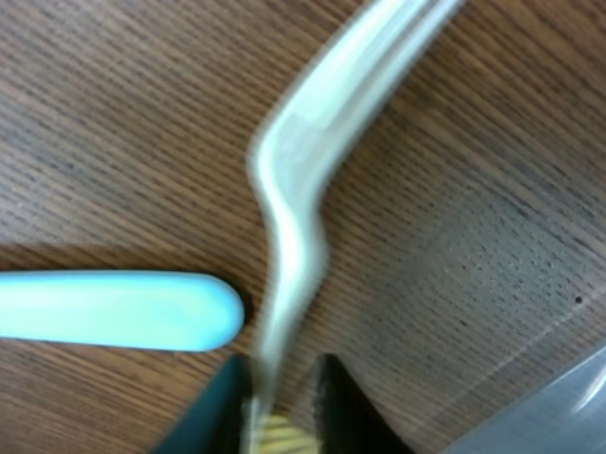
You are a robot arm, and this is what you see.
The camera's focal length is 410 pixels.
Would a rightward sideways sweep of the gripper, in the camera's view, be the direction that could clip the pale handle near x=59, y=309? -> no
To set a cup at the far right of the pair in the image, next to which object should it go, the white fork near x=293, y=227 or the pale handle near x=59, y=309? -> the white fork
